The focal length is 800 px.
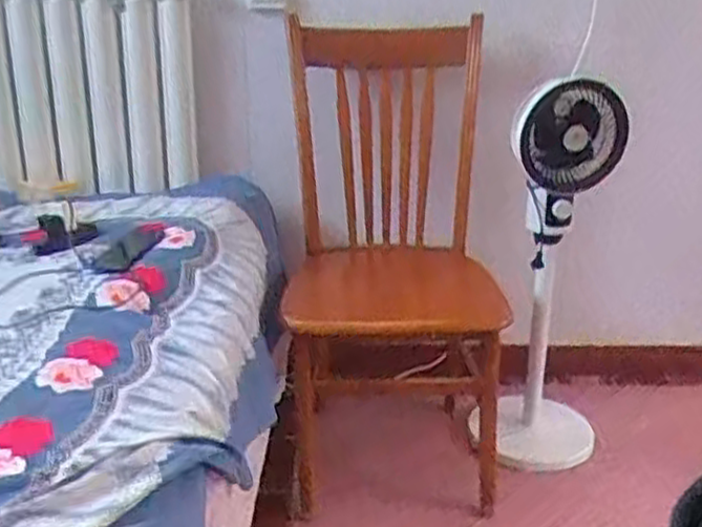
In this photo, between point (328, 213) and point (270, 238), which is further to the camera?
point (328, 213)

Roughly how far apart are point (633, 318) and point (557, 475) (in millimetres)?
521

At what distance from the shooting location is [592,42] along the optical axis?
1.764 m

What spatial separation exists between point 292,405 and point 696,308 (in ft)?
3.682

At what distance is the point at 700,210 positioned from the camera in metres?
2.068

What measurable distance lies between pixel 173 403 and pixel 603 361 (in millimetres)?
1272

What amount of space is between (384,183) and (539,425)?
0.768 meters

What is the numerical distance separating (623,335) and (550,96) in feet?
2.599

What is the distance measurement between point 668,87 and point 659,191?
0.257 m

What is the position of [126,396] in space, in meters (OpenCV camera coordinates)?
(-0.288, 0.170, 1.034)

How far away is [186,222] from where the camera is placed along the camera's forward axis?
5.113 feet

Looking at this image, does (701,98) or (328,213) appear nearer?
(701,98)

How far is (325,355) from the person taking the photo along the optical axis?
1.847m

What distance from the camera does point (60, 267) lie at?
1347 mm

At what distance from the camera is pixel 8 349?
3.630ft

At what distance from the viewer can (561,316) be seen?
6.274ft

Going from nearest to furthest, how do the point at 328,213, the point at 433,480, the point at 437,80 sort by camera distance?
the point at 433,480 → the point at 437,80 → the point at 328,213

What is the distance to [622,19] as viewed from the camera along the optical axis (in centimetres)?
178.0

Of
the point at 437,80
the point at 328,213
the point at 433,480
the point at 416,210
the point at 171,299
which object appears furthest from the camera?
the point at 328,213

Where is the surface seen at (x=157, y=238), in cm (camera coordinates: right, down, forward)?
(-35.3, -4.5, 147.3)

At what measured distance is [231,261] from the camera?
1.528 m

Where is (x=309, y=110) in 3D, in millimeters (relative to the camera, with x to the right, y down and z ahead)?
(-117, -427, 2250)

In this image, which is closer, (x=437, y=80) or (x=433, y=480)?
(x=433, y=480)
